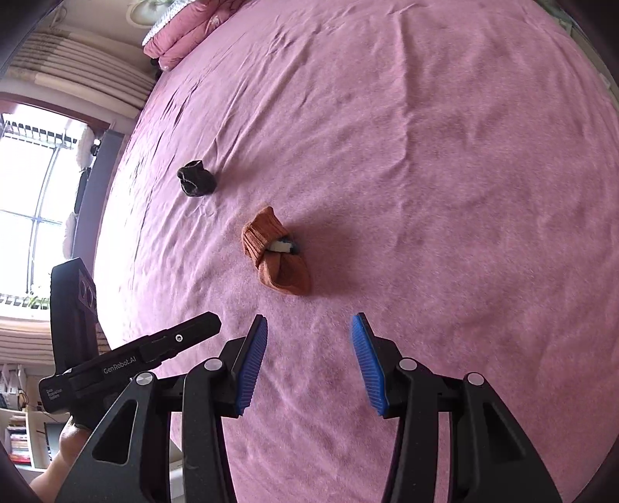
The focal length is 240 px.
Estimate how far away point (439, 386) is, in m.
0.065
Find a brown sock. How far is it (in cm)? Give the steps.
Pixel: (284, 273)
Endpoints: (253, 218), (295, 294)
Span in the image = √((295 - 253)² + (294 - 218)²) = 87 px
Physical span ≈ 8.0 cm
Depth = focal length × physical span / span in the image = 240 × 8.0 / 87 = 22.1 cm
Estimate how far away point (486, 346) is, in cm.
13.5
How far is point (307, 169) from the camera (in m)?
0.247
